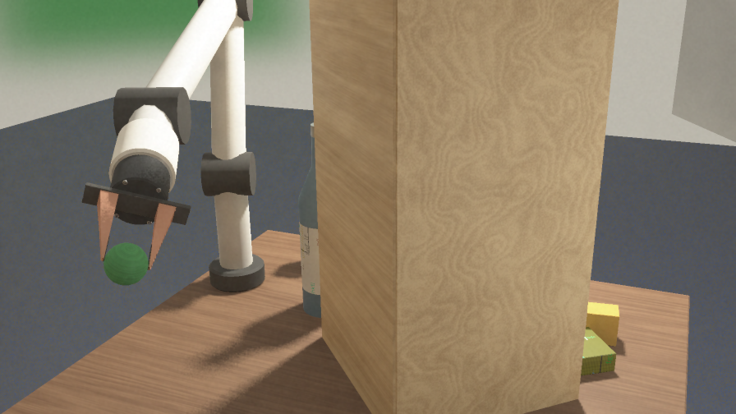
Q1. The spot at x=419, y=242 farther than the ball @ x=126, y=264 by? Use a full sentence.
A1. Along the viewing axis, the spot at x=419, y=242 lies beyond the ball @ x=126, y=264 by 4.3 inches.

Q2. distance between the ball @ x=126, y=264 and the spot at x=557, y=248? Use a full sentence.
A2. The distance from the ball @ x=126, y=264 to the spot at x=557, y=248 is 18.7 inches.

Q3. For this image, determine the depth of the spot at x=401, y=300. Use a full sentence.
A3. The distance between the lens and the spot at x=401, y=300 is 31.3 inches.

Q4. Say the depth of the spot at x=512, y=351. Use a full sentence.
A4. The camera is separated from the spot at x=512, y=351 by 34.6 inches.

Q5. Depth of the spot at x=310, y=197 from the viewer? Use a full sentence.
A5. The camera sees the spot at x=310, y=197 at a depth of 43.1 inches.

Q6. Please determine whether the spot at x=247, y=243 is closer to the camera than the spot at x=557, y=248.
A6. No

